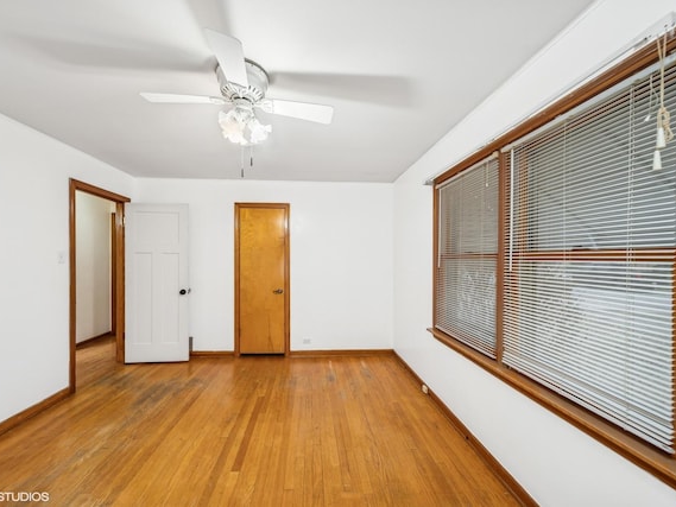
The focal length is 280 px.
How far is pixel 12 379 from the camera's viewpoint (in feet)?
7.03

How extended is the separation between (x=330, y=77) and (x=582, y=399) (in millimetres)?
2030

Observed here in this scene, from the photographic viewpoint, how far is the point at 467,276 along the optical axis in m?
2.21

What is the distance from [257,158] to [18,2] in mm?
1917

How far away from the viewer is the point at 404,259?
356cm

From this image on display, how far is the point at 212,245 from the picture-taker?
12.5ft

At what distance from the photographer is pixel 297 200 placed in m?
3.91

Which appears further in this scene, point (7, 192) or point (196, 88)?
point (7, 192)

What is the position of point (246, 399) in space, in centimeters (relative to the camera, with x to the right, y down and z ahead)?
(-88, 139, 266)

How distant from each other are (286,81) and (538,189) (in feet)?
5.04

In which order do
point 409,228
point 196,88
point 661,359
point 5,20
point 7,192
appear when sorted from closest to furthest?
1. point 661,359
2. point 5,20
3. point 196,88
4. point 7,192
5. point 409,228

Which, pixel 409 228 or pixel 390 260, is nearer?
pixel 409 228

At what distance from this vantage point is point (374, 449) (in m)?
2.00

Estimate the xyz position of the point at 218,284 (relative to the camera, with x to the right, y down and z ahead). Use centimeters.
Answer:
(-164, 42, 381)

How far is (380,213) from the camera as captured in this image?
402 centimetres

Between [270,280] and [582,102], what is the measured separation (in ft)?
11.3

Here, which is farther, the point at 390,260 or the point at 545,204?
the point at 390,260

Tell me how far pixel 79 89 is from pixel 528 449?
3.37m

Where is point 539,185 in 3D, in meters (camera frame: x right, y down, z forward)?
(1.07, -0.36, 1.53)

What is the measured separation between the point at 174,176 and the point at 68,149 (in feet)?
3.64

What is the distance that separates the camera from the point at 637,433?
3.46 ft

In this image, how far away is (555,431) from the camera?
1.37 metres

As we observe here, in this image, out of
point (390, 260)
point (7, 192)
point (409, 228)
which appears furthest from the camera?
point (390, 260)
